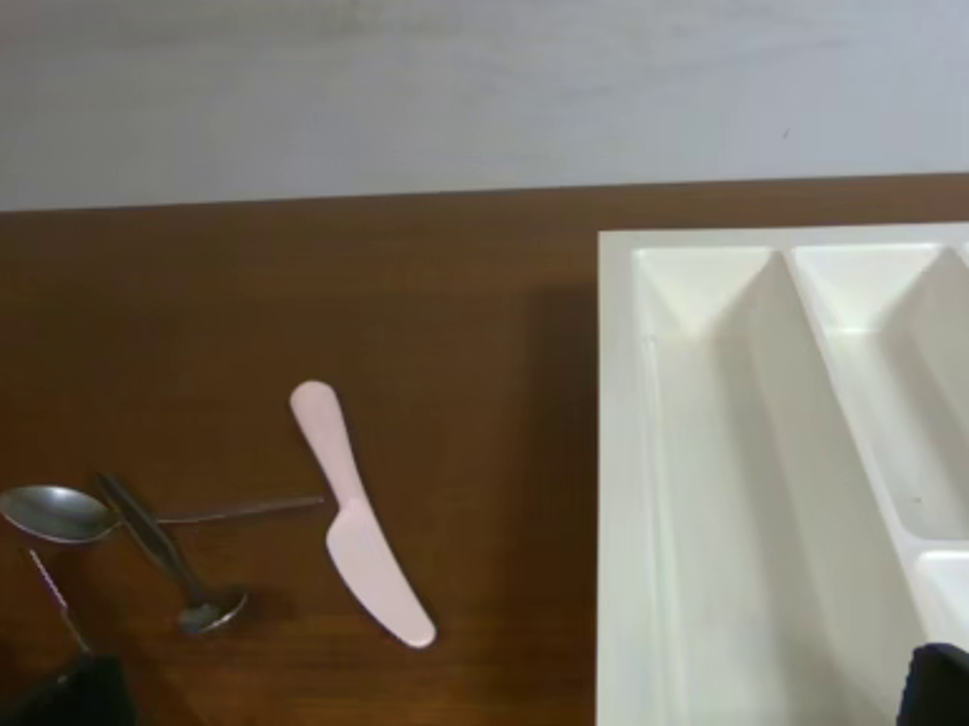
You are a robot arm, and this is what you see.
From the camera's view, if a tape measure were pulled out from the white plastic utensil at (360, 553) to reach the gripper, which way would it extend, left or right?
Right
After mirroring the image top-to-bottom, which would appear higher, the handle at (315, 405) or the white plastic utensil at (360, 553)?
The white plastic utensil
